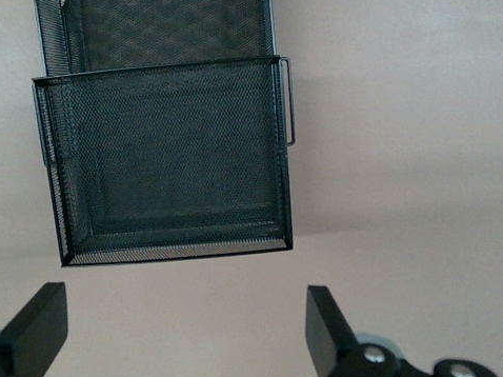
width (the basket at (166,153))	9.9 in
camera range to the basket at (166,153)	21.8 in
